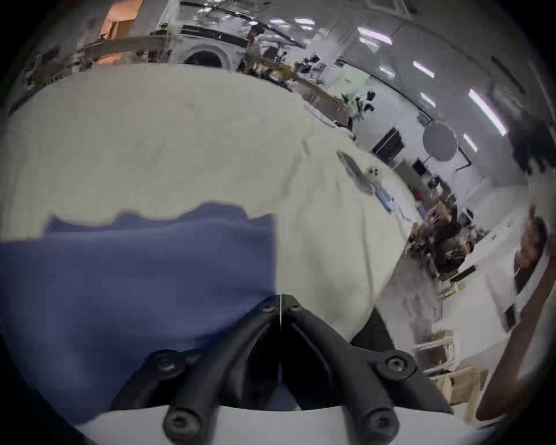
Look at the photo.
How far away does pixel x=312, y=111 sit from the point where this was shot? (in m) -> I'd estimate 0.661 meters.
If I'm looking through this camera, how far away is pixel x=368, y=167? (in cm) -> Somewhere near 54.2 centimeters.
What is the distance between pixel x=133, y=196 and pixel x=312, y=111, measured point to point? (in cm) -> It comes to 80.6 centimeters.
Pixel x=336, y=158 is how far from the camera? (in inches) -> Looks like 15.8 inches.
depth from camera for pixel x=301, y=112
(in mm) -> It's 524 millimeters away.
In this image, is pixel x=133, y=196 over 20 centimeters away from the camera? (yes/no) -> No.
